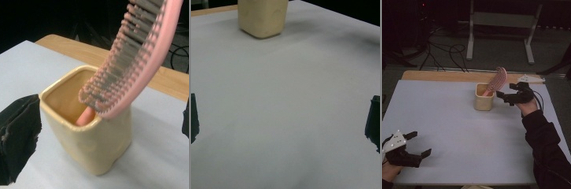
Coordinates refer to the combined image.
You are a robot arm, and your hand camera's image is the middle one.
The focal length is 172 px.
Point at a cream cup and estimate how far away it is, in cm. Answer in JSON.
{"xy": [263, 18], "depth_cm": 32.5}
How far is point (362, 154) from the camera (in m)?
0.18
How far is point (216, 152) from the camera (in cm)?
16.4
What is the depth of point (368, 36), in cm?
44.4
